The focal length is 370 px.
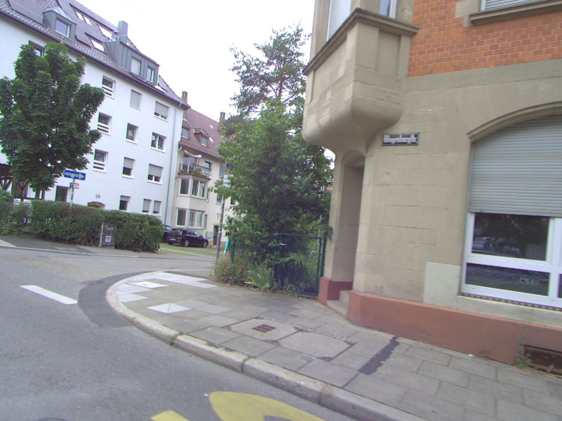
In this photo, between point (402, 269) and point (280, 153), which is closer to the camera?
point (402, 269)

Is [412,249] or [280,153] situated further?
[280,153]

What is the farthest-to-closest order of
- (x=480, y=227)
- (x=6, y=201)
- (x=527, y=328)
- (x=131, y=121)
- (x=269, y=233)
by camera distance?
(x=131, y=121)
(x=6, y=201)
(x=269, y=233)
(x=480, y=227)
(x=527, y=328)

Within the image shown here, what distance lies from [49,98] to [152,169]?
18395 mm

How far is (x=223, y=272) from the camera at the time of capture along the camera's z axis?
8.65 meters

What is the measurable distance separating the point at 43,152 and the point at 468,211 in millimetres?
15717

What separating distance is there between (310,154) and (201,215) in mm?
33340

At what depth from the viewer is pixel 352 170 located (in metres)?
7.14

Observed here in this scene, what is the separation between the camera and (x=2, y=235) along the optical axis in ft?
44.5

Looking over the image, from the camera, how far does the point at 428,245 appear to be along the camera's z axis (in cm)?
537

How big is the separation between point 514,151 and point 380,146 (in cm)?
184

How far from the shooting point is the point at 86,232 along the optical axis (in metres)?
15.2

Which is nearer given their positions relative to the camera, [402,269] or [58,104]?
[402,269]

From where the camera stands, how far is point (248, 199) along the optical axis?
9427mm

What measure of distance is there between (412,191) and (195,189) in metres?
34.7

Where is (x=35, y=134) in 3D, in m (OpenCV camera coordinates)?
(-9.58, -2.82, 14.47)

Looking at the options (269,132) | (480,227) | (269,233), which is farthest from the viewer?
(269,233)

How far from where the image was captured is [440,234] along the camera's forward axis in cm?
531

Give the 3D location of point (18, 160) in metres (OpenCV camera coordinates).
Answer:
(-10.45, -1.92, 14.74)

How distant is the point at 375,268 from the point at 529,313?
2.05 meters

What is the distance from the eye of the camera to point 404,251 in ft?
18.2

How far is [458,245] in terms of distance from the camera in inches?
203

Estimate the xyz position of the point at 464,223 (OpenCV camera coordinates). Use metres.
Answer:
(2.59, 0.18, 5.17)
